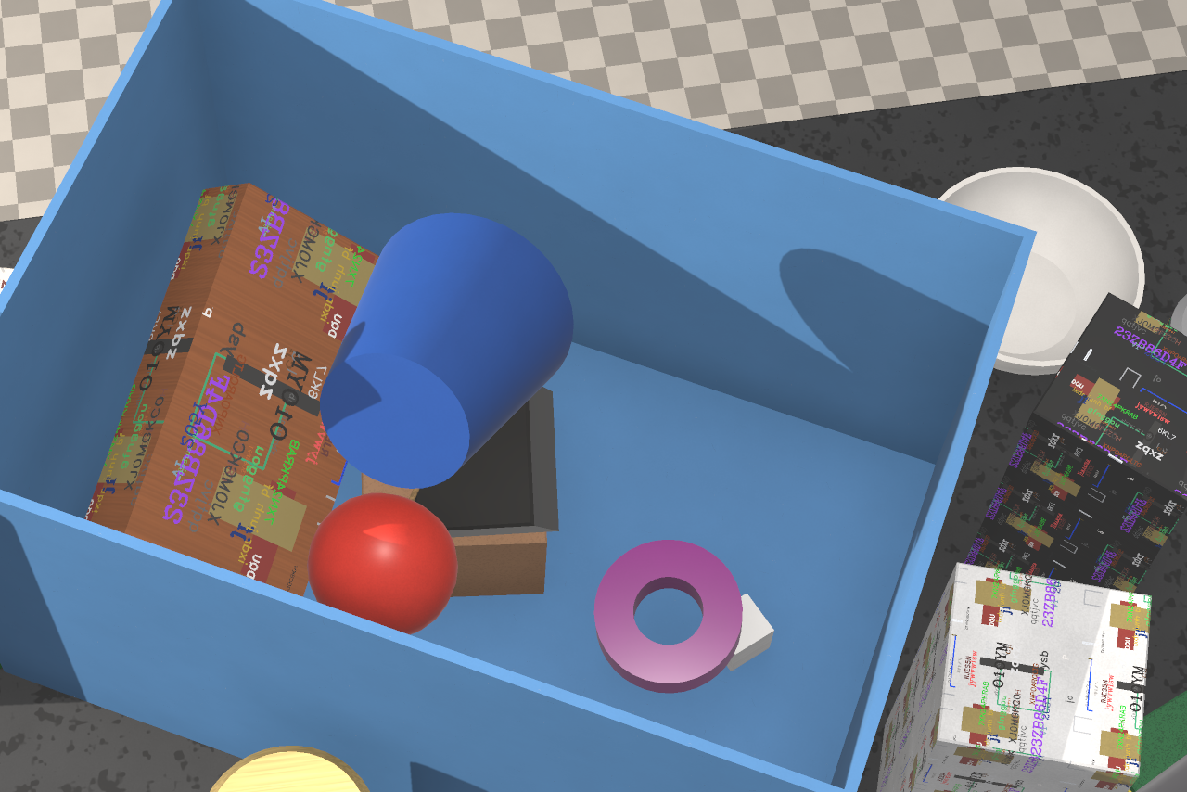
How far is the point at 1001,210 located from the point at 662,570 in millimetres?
279

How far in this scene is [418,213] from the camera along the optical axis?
1161 millimetres

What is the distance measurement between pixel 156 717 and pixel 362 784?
0.487ft

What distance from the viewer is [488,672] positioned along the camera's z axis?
2.973 ft

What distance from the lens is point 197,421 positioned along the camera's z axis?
41.69 inches

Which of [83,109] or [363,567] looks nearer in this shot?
[363,567]

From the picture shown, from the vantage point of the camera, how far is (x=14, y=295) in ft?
3.19

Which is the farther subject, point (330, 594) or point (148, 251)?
point (148, 251)

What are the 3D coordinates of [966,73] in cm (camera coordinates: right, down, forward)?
(34.0, -29.4, 222.7)

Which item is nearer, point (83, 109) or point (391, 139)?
point (391, 139)

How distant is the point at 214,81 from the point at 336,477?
0.19 meters

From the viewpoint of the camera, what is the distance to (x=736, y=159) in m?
1.03

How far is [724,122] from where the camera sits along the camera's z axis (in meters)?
2.19

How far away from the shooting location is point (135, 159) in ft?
3.48

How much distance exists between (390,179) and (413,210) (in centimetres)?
2.4

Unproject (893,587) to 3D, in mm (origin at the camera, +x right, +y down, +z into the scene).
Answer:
(143, 91, 1164)

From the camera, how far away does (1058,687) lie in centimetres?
94.1
